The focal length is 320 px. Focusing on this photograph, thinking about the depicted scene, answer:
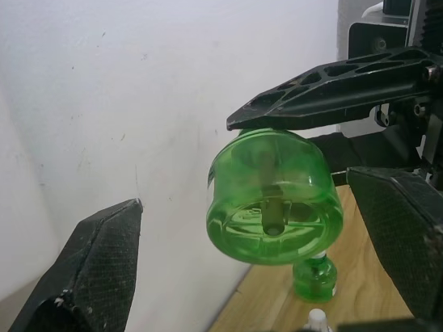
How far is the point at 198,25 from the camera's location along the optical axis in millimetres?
326

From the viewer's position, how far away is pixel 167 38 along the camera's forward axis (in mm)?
288

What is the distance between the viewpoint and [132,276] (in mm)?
85

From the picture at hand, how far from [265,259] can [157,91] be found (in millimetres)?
209

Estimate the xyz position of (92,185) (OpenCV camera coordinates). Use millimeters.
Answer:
(-97, 15, 236)

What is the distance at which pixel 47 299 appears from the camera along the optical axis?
5.7cm

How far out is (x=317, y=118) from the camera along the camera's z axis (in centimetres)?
11.6

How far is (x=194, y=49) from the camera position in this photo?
324 mm

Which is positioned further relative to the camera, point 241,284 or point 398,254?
point 241,284

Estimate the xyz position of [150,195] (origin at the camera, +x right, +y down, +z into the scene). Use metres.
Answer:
(-0.066, 0.027, 0.297)

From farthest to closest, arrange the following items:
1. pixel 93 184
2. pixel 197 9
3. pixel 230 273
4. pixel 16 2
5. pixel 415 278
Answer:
1. pixel 230 273
2. pixel 197 9
3. pixel 93 184
4. pixel 16 2
5. pixel 415 278

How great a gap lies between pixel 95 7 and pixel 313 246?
21.0 centimetres

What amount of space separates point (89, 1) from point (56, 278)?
210 mm

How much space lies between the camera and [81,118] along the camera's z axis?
0.221 metres

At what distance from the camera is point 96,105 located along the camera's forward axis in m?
0.230

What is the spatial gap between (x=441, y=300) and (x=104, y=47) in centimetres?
24.0

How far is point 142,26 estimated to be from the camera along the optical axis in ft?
0.849

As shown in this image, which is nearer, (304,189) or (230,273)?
(304,189)

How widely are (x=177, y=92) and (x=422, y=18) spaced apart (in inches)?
8.85

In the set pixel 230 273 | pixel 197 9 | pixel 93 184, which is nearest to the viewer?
pixel 93 184

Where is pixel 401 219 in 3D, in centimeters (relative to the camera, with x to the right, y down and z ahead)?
(4.2, 1.3, 7.4)

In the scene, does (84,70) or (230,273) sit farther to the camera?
(230,273)
